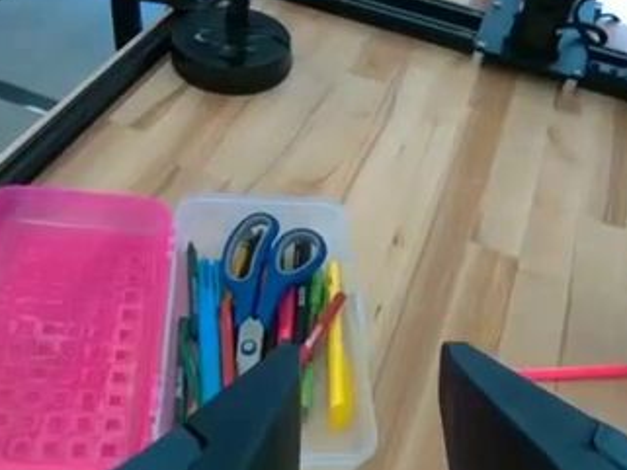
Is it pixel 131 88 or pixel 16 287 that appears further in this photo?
pixel 131 88

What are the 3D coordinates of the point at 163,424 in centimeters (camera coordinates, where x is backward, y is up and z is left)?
(-36.9, -11.2, 8.9)

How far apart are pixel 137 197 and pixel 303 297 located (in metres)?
0.15

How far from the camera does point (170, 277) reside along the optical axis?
1.480ft

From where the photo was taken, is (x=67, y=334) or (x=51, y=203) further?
(x=51, y=203)

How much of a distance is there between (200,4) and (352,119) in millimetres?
220

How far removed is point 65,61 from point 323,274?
1922 mm

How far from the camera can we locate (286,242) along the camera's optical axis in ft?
1.56

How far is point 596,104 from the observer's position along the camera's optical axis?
2.325ft

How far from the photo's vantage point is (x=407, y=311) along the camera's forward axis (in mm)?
485

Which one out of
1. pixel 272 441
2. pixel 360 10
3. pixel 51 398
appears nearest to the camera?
pixel 272 441

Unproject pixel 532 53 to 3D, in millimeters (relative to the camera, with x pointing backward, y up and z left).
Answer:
(-721, 205, -247)

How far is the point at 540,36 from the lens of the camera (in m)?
0.71

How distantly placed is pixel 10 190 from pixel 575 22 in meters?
0.61

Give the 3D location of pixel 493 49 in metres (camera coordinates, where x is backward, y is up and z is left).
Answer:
(-0.724, 0.209, -0.203)

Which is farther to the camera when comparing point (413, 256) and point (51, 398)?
point (413, 256)

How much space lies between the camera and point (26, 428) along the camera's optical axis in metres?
0.38

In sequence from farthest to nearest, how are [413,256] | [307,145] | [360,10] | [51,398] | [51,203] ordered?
[360,10] > [307,145] > [413,256] > [51,203] > [51,398]

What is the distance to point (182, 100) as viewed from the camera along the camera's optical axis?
0.63 m

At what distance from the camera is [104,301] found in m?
0.46

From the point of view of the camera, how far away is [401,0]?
0.79 metres

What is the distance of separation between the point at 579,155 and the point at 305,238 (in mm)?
328
